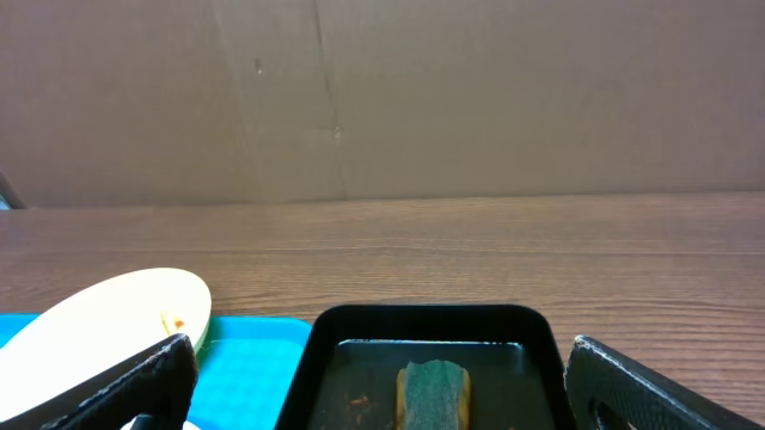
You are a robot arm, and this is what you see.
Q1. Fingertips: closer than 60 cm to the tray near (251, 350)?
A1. yes

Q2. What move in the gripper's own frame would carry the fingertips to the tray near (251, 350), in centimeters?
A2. The hand-frame displacement from the fingertips to the tray near (251, 350) is 11.9 cm to the left, 19.1 cm down and 19.9 cm forward.

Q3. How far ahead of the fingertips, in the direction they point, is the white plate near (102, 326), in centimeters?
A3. 23.1 cm or so.

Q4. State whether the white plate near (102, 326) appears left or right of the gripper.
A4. Confirmed: left.

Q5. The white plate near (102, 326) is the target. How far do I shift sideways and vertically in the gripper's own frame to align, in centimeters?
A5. It's 28.1 cm to the left and 19.4 cm down.

